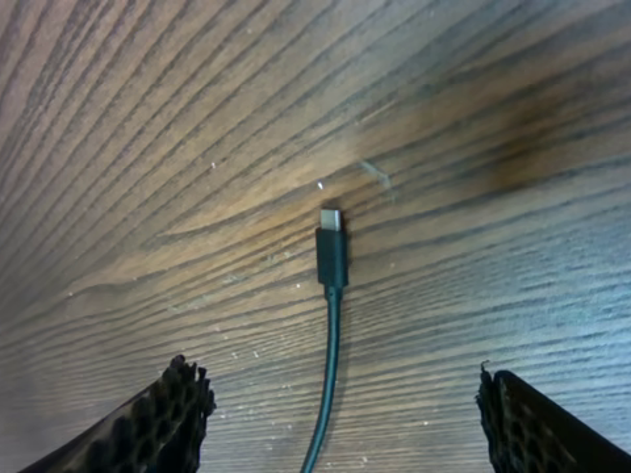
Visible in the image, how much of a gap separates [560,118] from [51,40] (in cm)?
18.5

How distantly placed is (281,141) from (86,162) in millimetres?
100

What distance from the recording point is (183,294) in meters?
0.20

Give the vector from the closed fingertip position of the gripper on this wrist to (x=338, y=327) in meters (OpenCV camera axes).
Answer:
(0.001, 0.000, 0.066)

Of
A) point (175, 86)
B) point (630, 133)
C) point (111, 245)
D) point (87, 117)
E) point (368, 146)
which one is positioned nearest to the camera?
point (630, 133)

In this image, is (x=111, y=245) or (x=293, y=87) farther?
(x=111, y=245)

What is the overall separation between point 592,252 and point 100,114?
186mm

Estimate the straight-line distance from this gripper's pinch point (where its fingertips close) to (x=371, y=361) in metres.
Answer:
0.08

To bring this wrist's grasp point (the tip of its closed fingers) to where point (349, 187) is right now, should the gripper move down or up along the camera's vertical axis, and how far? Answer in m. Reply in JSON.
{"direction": "up", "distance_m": 0.051}

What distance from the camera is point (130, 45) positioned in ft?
0.52

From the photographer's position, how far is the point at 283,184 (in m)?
0.15

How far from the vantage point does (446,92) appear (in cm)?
11.8

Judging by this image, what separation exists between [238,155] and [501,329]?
11.1cm

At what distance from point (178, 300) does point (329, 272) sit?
0.09m

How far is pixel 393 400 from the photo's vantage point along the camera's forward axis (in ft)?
0.57

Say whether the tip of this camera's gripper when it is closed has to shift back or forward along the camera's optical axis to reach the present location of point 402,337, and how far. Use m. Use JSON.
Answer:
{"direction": "forward", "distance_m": 0.064}

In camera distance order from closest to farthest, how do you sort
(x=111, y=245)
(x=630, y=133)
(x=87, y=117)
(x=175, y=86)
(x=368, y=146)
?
(x=630, y=133) → (x=368, y=146) → (x=175, y=86) → (x=87, y=117) → (x=111, y=245)

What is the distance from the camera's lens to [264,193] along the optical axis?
0.16 metres

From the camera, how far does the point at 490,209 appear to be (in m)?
0.12

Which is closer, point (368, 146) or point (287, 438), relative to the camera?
point (368, 146)

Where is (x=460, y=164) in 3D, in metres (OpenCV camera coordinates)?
(0.044, -0.021, 0.124)

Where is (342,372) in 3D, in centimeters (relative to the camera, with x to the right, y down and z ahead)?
(1.2, 5.7, 18.0)

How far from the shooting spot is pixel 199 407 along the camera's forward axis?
0.09 meters

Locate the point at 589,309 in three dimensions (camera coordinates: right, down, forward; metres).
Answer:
(0.084, 0.023, 0.124)

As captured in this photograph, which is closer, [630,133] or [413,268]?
[630,133]

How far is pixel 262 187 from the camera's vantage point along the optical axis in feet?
0.52
